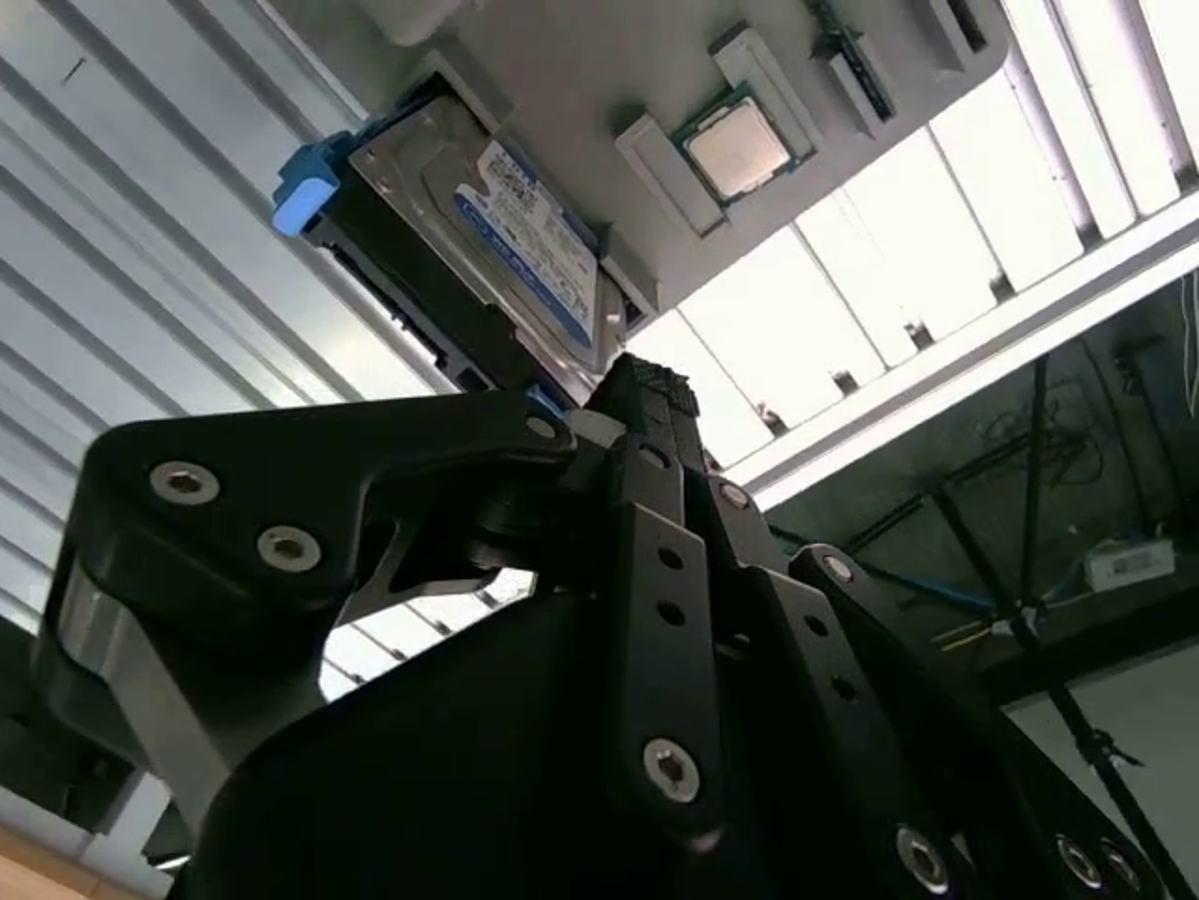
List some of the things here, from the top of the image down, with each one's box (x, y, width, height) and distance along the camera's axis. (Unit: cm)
- silver hard drive: [350, 96, 276, 305], 21.4 cm
- black tripod: [37, 356, 1126, 544], 7.1 cm
- white power adapter: [1085, 538, 90, 54], 145.8 cm

